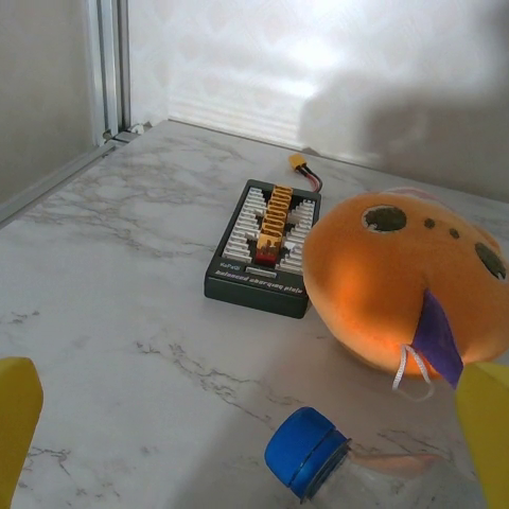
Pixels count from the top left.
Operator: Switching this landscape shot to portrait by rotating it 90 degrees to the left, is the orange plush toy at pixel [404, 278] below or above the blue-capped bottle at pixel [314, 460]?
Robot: above
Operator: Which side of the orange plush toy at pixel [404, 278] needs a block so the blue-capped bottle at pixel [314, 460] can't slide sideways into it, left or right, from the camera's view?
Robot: left
